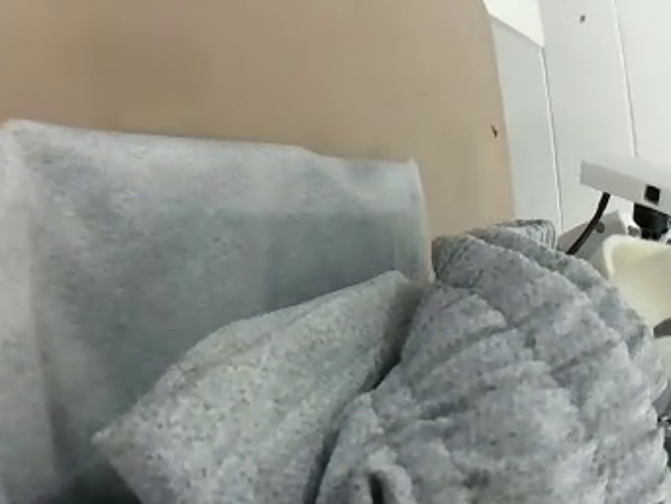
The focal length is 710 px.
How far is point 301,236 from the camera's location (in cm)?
24.1

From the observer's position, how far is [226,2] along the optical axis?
0.23 m

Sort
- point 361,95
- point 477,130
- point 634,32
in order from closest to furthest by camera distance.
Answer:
point 361,95 < point 477,130 < point 634,32

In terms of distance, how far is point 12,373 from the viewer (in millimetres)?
132

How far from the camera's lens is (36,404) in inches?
5.41

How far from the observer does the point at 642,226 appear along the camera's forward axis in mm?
334

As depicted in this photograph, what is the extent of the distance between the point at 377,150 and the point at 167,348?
20.3 cm

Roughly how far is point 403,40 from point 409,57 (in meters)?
0.01

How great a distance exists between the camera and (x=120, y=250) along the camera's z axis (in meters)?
0.17

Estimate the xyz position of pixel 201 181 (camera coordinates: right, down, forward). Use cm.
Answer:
(-3.8, -2.0, 19.8)

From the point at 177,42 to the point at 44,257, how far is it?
0.09 m

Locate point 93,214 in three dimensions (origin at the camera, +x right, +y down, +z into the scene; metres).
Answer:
(-0.057, -0.009, 0.161)

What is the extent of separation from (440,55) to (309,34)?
0.717ft

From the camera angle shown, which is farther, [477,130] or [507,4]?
[507,4]

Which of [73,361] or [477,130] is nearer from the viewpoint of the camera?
[73,361]

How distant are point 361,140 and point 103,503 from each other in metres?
0.23

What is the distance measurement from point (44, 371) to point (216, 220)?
0.08m

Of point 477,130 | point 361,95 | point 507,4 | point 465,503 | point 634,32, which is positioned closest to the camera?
point 465,503

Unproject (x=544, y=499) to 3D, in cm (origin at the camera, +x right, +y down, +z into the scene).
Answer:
(3.3, 3.8, 10.2)

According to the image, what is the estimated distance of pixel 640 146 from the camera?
1512 millimetres

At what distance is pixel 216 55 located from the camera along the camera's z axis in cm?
22.8

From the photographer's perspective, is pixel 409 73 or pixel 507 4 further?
pixel 507 4

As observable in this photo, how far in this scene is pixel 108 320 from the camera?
16.3 cm
